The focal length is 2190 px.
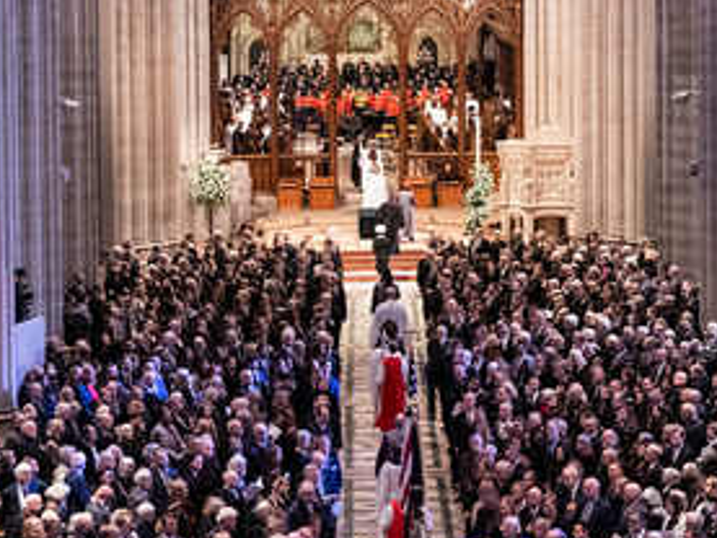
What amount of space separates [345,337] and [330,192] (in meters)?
11.2

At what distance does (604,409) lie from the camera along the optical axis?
22251 millimetres

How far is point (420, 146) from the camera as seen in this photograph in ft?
155

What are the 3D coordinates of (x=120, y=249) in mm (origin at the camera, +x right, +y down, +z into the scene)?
(-4105, -334, 37707)

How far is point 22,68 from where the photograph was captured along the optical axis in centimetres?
2869

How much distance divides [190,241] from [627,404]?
1318 cm

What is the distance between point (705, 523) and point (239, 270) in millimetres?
15058

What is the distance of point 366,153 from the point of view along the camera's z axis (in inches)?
1554

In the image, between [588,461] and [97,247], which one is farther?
[97,247]

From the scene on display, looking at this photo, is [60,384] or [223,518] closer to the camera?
[223,518]

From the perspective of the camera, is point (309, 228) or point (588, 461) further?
point (309, 228)

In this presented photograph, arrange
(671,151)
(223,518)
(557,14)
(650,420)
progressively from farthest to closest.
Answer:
(557,14)
(671,151)
(650,420)
(223,518)

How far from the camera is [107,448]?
782 inches

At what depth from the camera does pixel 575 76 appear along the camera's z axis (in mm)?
41490

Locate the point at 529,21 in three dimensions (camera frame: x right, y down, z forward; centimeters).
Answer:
(340, -492, 4360)

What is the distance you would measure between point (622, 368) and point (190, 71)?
19776mm

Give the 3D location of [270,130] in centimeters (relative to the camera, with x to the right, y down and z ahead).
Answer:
(-185, -290, 4589)

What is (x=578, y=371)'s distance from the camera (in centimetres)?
2454

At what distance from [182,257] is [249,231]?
28.1 ft

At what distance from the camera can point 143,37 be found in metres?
39.3

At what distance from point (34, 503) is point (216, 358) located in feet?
26.7

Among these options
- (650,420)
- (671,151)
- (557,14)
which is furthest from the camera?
(557,14)

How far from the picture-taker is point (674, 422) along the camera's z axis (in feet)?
72.5
